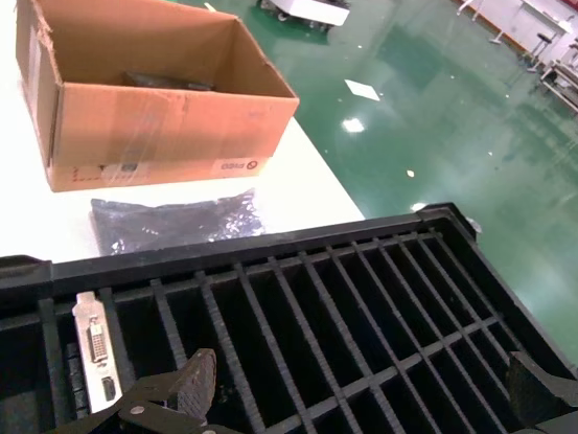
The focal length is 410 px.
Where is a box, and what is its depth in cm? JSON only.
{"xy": [108, 133], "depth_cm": 48.2}
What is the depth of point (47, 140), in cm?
47.3
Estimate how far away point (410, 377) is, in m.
0.43
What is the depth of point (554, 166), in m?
4.06
